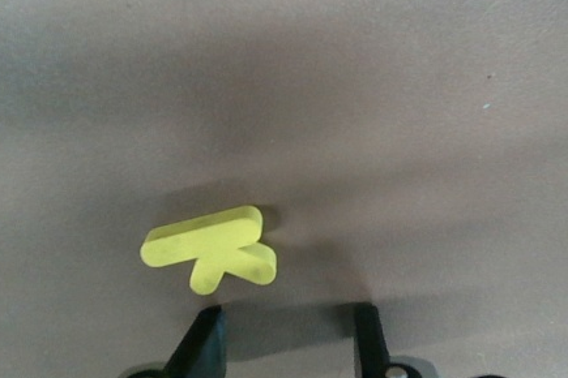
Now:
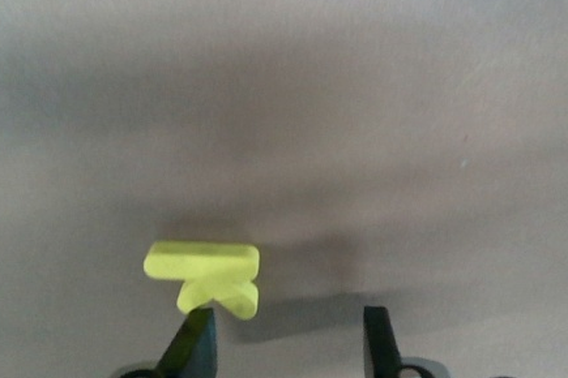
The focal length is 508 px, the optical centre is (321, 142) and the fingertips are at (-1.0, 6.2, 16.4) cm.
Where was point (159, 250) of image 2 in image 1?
[156, 236]
